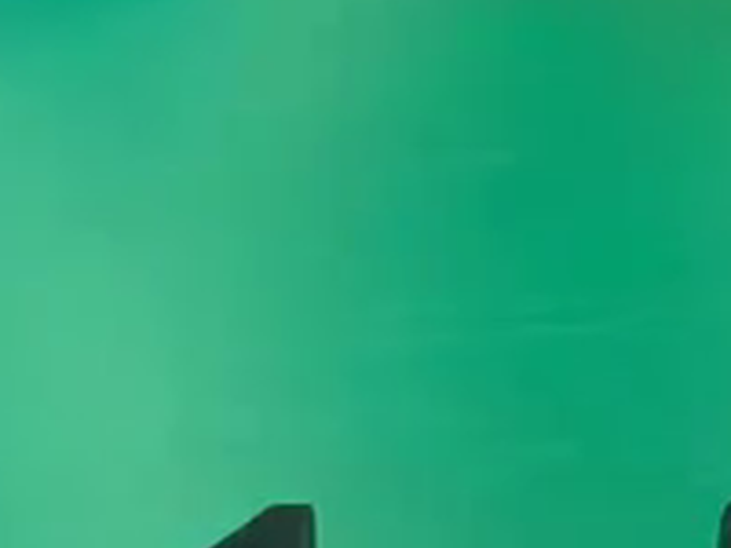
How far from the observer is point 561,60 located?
0.27m

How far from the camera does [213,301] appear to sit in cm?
22.9

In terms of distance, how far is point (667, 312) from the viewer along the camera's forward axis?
22.4 cm

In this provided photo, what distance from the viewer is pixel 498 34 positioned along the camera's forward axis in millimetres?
274

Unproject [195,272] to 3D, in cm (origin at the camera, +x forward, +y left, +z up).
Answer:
(23.3, 3.3, 0.0)

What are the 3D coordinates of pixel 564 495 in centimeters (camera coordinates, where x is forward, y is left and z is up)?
(20.0, -3.4, -3.8)

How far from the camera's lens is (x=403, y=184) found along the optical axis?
0.25m

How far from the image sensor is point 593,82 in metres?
0.26

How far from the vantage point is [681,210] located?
24.1cm

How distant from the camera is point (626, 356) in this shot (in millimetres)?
218

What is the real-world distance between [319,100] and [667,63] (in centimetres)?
7.8

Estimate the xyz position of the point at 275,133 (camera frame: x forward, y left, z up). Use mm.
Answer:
(256, 19, 29)

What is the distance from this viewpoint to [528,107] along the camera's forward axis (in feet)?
0.85
